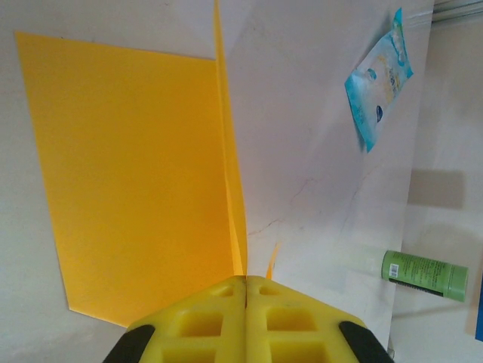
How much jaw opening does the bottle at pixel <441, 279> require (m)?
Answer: 0.047 meters
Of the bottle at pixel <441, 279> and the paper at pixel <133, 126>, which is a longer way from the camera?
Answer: the bottle
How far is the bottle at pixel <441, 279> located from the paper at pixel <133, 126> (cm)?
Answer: 46.8 centimeters
